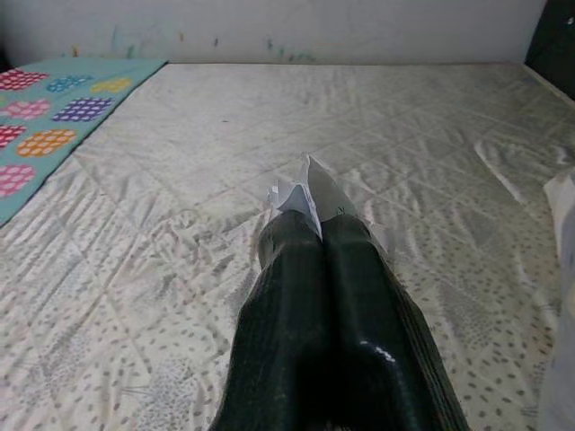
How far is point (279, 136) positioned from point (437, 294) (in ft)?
1.65

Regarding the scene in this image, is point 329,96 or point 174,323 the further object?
point 329,96

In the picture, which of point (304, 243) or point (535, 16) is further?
point (535, 16)

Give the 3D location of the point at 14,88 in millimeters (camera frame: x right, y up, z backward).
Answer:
(-806, 372, -1082)

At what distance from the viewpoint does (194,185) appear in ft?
2.35

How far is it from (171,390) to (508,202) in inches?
24.55

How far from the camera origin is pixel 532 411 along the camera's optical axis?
393 millimetres

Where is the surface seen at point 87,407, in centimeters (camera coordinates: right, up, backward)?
(-22.1, -21.3, -40.6)

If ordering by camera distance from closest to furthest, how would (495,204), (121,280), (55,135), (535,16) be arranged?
(121,280) → (495,204) → (55,135) → (535,16)

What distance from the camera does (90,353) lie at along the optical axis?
1.491 ft

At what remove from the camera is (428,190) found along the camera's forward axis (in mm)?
686

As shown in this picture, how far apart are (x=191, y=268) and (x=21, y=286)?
25.0cm

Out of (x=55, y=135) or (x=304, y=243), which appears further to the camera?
(x=55, y=135)

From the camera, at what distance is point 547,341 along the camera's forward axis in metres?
0.45

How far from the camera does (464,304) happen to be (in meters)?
0.49

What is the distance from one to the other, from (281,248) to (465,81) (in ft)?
3.87

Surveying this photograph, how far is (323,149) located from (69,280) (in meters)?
0.54

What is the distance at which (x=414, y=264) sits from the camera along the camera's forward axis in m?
0.55

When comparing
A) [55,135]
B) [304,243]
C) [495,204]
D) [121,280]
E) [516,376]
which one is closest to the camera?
[304,243]

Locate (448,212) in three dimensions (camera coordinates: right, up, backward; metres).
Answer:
(0.281, 0.003, -0.639)

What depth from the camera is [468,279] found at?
52.7cm

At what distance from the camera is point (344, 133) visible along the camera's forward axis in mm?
854

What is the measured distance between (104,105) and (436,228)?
901 mm
